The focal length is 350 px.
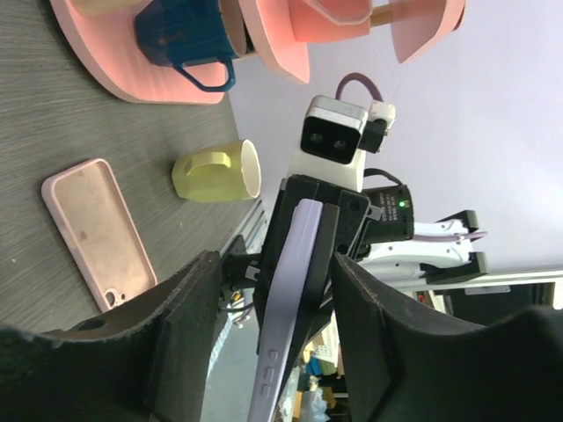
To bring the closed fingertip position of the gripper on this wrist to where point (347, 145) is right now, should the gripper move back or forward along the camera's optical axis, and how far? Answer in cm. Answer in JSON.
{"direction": "forward", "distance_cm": 9.8}

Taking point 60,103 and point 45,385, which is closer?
point 45,385

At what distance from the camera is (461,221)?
48.7 centimetres

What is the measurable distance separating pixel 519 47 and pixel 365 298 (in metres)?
0.815

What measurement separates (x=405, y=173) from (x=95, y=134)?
67.0 centimetres

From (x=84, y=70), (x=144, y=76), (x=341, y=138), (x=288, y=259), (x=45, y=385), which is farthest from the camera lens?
(x=144, y=76)

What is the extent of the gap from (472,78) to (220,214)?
1.927ft

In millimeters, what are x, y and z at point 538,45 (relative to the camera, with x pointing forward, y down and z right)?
(666, -327, 500)

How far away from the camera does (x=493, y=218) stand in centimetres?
82.8

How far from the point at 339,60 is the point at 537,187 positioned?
535 mm

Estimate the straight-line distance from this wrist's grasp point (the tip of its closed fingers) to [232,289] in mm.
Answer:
486

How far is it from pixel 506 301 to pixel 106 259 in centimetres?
105.4

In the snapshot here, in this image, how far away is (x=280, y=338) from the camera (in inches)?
5.82

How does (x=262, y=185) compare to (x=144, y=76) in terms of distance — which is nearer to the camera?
(x=144, y=76)

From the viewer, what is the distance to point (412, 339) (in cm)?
5.5

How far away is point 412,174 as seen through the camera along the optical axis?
81.6 centimetres

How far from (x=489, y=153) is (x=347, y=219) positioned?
0.685 metres

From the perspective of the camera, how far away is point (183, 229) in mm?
507

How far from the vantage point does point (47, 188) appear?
11.11 inches

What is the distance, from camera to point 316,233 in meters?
0.159

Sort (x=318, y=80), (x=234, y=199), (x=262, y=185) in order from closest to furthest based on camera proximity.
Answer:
(x=234, y=199), (x=318, y=80), (x=262, y=185)

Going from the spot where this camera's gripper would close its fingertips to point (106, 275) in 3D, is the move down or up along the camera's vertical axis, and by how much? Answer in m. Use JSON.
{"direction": "down", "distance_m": 0.044}

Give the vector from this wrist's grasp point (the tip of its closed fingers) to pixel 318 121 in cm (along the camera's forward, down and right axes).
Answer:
(9.0, -8.1, 2.9)

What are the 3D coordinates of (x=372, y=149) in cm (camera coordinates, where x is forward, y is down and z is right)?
(25.0, -4.6, 6.5)

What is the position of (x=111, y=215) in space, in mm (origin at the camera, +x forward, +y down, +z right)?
(358, 3, -178)

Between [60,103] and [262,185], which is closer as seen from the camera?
[60,103]

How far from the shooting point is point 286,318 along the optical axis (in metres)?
0.146
